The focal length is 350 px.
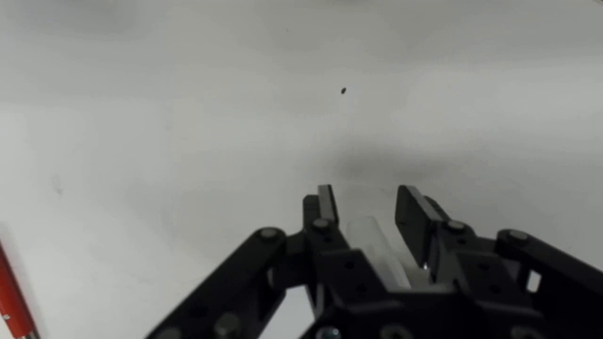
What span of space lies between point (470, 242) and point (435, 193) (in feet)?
0.35

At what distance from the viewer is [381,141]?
0.21 metres

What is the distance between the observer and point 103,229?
24.0 cm

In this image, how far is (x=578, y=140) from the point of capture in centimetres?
20.5

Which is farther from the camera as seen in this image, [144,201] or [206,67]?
[144,201]

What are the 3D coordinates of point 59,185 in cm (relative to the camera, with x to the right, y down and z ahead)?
(-16.2, 1.1, 23.1)

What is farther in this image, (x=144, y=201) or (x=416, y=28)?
(x=144, y=201)

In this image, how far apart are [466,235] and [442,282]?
2.6 centimetres

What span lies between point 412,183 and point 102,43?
0.677ft

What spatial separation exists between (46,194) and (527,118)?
31.0 centimetres

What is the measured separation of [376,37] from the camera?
0.643ft

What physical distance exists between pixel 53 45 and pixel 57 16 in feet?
0.06

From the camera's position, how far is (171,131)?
0.22 meters

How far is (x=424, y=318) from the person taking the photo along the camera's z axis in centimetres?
8.6

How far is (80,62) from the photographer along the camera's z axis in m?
0.21

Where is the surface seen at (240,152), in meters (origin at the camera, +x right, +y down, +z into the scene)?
(-0.039, -0.011, 0.220)

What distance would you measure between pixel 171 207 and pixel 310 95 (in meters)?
0.12

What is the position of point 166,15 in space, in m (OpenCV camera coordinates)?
(-0.077, -0.088, 0.198)

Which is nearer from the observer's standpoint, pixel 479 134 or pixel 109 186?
pixel 479 134

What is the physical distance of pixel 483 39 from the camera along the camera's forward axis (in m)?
0.19

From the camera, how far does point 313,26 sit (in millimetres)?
196
